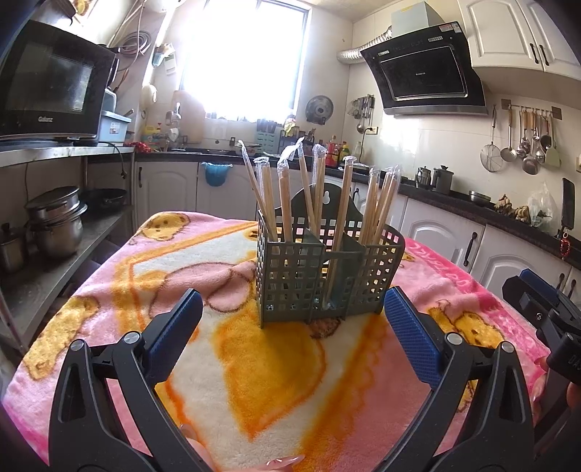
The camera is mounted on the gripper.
- How far apart are pixel (x=211, y=172) and pixel (x=453, y=163) in real space, point to point?
- About 151.2 centimetres
- What distance is pixel (x=308, y=271) from the camera at?
- About 23.8 centimetres
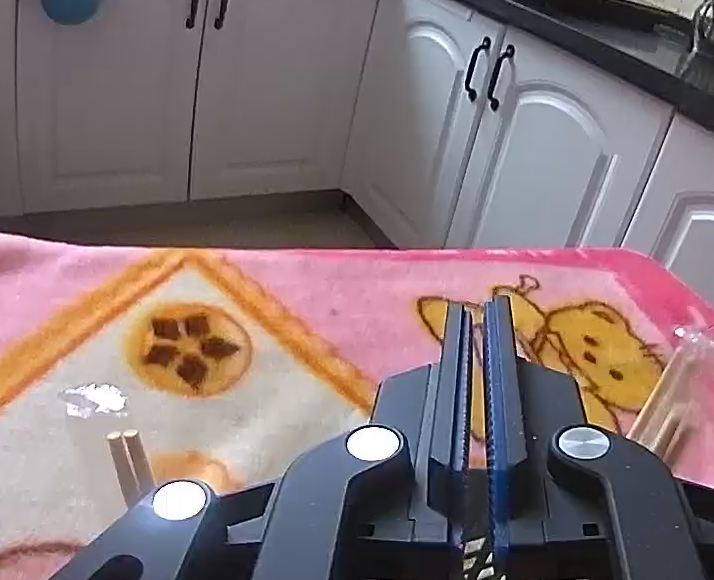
- How far apart are pixel (x=711, y=380) and pixel (x=454, y=533) in real space, point to point?
- About 50.0 centimetres
- What distance is pixel (x=663, y=57) from the camera at?
- About 82.6 centimetres
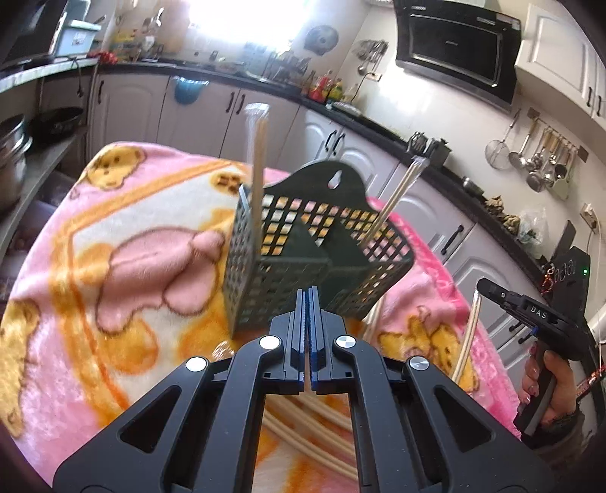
- How far apart are pixel (x=243, y=211) and pixel (x=431, y=79) in real space, point to point?
- About 168.1 centimetres
- What distance is pixel (x=253, y=99) from the camera at?
- About 115.5 centimetres
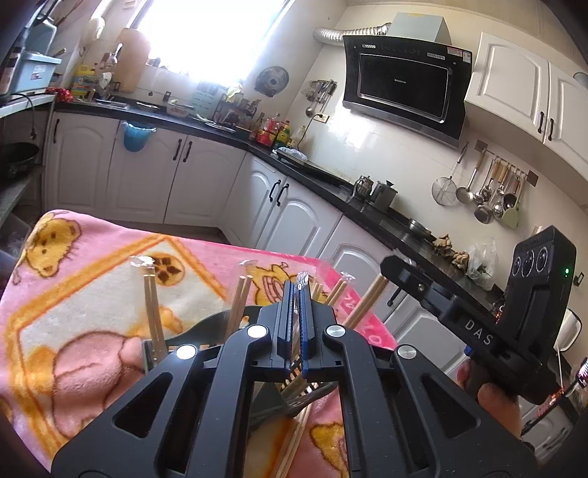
- How far apart are pixel (x=278, y=57) and pixel (x=420, y=116) in real space, point to point?
- About 133.7 centimetres
- What distance is pixel (x=288, y=202) from the camera at?
- About 112.2 centimetres
